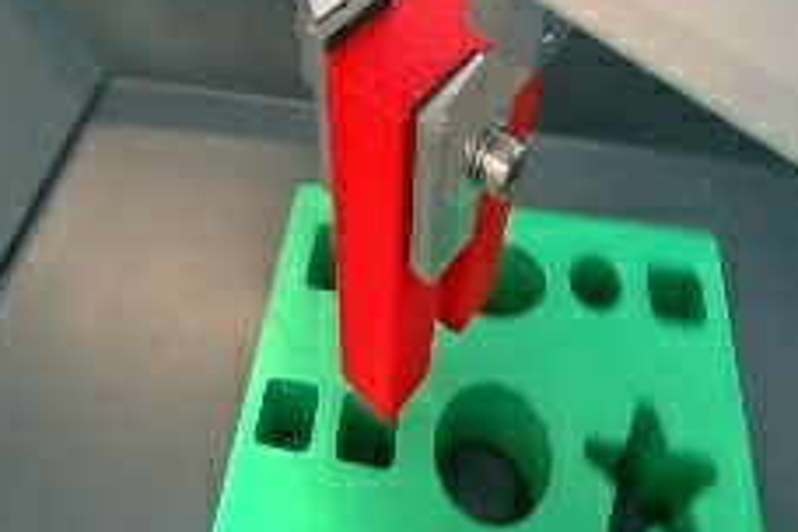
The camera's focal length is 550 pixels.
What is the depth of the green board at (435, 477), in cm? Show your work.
Actual size ≈ 22.9 cm
Endpoints: (229, 477), (750, 477)
Apparent size = 750 - 229 = 521 px
Distance from the camera = focal length × actual size / apparent size = 550 × 22.9 / 521 = 24.2 cm
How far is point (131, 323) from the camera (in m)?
0.35
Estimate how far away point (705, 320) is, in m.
0.27
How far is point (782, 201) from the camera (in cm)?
35.6
